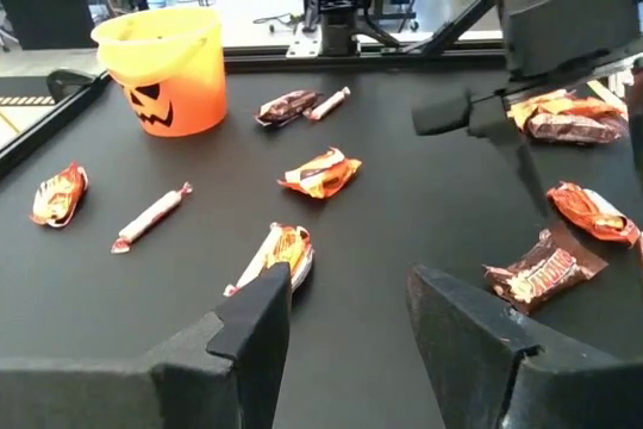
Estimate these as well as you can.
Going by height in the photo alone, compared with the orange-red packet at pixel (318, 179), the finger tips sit lower.
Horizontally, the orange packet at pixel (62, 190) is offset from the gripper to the left.
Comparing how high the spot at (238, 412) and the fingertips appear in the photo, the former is lower.
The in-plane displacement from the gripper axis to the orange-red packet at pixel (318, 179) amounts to 6 mm left and 32 mm down.
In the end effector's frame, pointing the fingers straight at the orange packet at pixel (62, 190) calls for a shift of 250 mm left and 44 mm down.
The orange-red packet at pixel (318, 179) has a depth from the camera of 353 mm.
